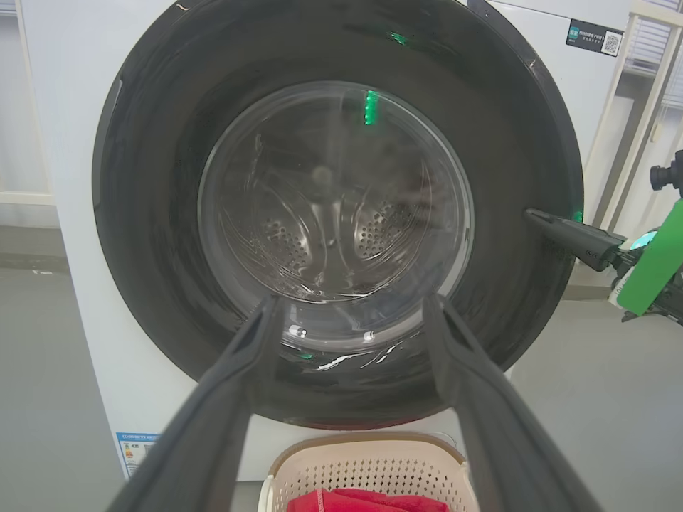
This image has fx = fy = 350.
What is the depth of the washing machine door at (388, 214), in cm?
35.7
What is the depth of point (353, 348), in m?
0.47
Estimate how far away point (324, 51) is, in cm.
31.6
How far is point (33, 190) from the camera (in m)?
1.21
